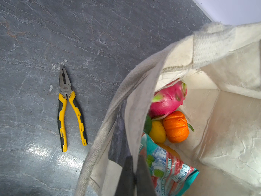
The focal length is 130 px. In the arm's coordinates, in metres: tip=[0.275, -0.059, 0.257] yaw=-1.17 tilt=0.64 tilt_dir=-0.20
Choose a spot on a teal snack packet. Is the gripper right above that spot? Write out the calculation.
Teal snack packet: pixel (168, 172)
Where the gripper would land: (130, 165)
Error right in the picture ~ 0.097 m
Error up in the picture ~ -0.062 m
Picture right, in the arm's axes = (cos(yaw), sin(yaw)) = (cos(-1.17), sin(-1.17)) = (0.390, -0.921)
Picture up, in the arm's axes = (-sin(yaw), cos(yaw)) = (0.921, 0.390)
Move = error right * picture right + error up * picture up = 0.097 * (0.390, -0.921) + (-0.062) * (0.921, 0.390) = (-0.019, -0.114) m
Target = tip + move = (0.275, -0.059) + (-0.019, -0.114) = (0.256, -0.173) m
Length of the move = sqrt((-0.019)**2 + (-0.114)**2) = 0.116 m
Lined up (within 0.02 m)? 0.116 >= 0.02, so no
